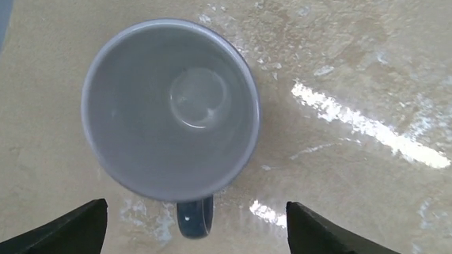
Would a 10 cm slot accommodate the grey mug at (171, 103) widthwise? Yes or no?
Yes
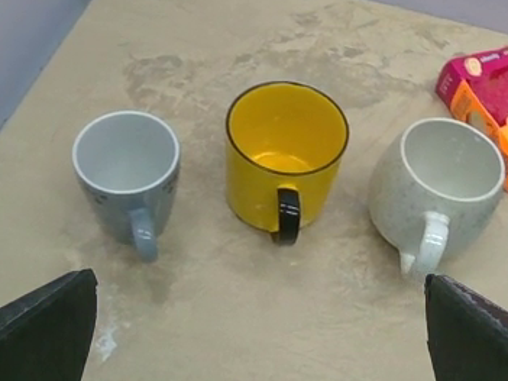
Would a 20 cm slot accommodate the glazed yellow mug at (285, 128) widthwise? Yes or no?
Yes
